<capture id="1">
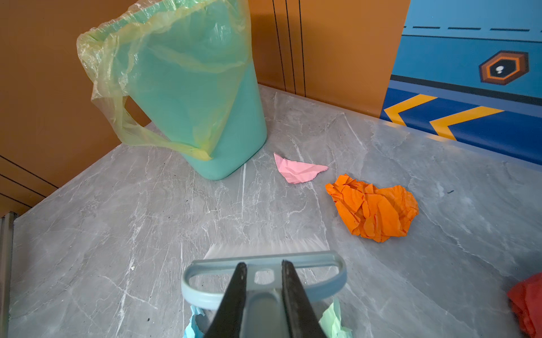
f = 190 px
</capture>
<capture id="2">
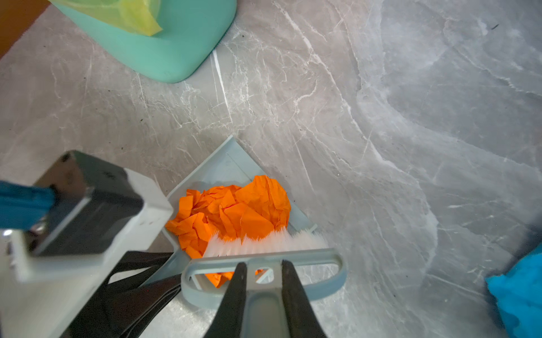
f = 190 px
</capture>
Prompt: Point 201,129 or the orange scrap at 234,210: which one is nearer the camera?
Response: the orange scrap at 234,210

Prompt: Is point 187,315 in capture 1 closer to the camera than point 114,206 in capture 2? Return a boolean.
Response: false

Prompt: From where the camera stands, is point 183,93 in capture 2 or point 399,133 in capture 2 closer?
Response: point 399,133 in capture 2

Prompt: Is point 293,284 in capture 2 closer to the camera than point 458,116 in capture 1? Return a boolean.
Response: true

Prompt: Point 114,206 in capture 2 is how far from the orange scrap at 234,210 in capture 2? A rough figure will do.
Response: 0.12 metres

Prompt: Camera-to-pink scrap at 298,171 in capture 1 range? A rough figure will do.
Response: 0.37 metres

